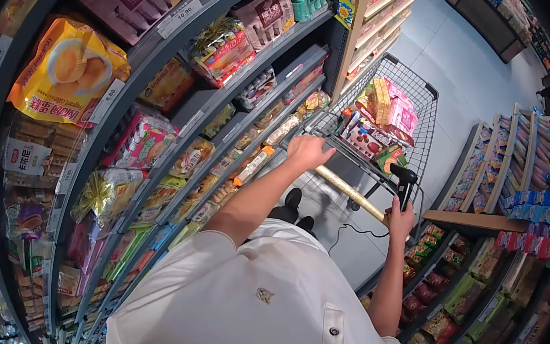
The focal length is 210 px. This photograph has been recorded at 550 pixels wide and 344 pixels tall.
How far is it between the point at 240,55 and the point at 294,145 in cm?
30.3

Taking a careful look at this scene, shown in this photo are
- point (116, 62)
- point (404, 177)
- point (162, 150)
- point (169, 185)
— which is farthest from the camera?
point (169, 185)

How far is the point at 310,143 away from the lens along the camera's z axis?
1.741ft

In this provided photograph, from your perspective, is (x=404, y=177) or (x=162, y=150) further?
(x=162, y=150)

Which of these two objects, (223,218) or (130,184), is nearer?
(223,218)

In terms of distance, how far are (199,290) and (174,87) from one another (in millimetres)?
581

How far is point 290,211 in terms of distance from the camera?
4.342ft

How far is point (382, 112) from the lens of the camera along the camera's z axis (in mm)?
815

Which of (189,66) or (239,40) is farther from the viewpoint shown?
(189,66)

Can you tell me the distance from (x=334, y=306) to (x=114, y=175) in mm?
570

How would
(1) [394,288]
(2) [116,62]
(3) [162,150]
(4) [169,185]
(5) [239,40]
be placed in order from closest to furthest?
(2) [116,62]
(1) [394,288]
(5) [239,40]
(3) [162,150]
(4) [169,185]

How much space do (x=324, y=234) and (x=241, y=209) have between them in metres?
1.160

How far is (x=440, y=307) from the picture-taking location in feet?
1.880

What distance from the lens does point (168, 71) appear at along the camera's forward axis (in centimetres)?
47.2

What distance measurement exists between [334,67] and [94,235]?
130.5 centimetres

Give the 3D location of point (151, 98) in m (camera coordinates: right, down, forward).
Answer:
(-0.356, -0.219, 0.494)

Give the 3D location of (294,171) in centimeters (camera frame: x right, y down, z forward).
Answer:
(4.7, 0.0, 50.3)

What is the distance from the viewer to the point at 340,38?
0.745m

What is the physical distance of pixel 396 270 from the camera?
404 millimetres

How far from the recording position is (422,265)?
1.033 metres

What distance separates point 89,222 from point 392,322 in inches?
36.33

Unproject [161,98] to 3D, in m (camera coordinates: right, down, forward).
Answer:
(-0.345, -0.231, 0.537)

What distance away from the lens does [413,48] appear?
1340mm
